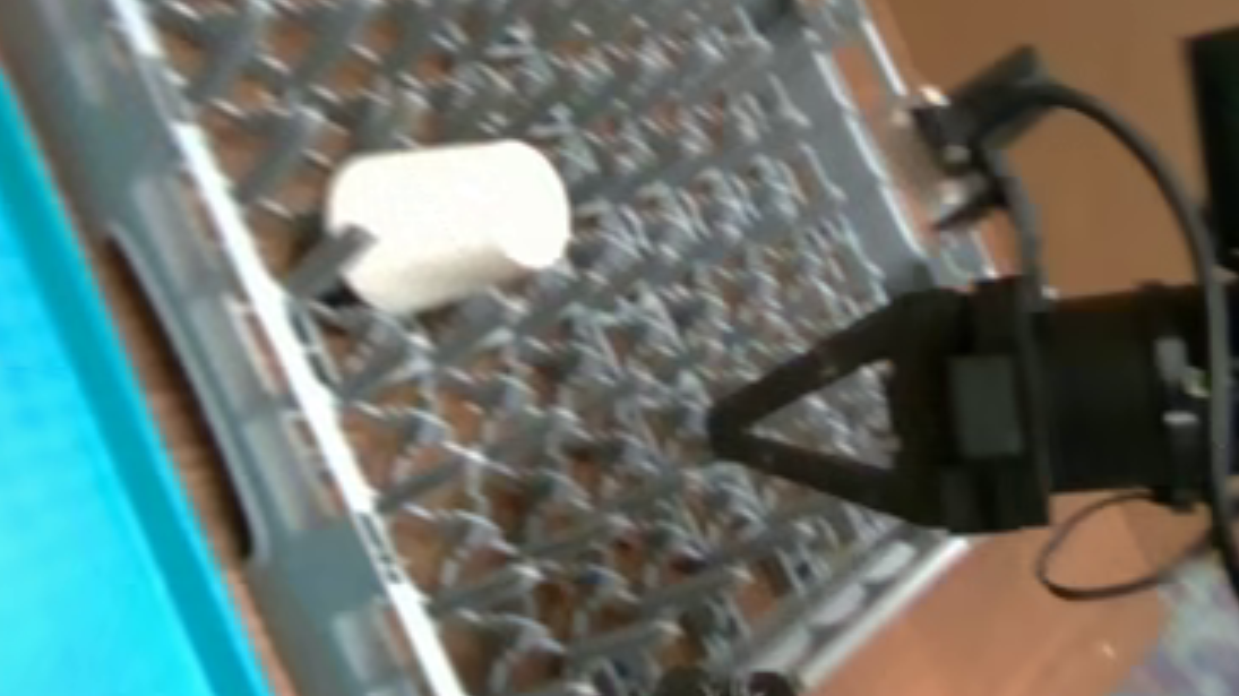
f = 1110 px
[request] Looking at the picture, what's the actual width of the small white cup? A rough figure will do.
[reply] About 3 inches across.
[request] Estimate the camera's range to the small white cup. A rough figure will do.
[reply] The camera is 18 inches from the small white cup.
